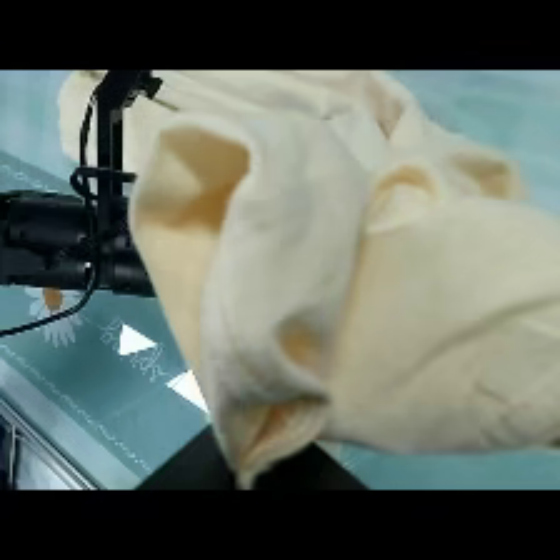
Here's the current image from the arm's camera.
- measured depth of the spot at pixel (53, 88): 0.602 meters
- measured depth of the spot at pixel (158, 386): 0.570 meters
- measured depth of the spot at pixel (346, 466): 0.436 meters
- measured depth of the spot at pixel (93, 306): 0.622 meters
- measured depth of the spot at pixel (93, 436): 0.658 meters
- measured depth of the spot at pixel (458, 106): 0.346 meters
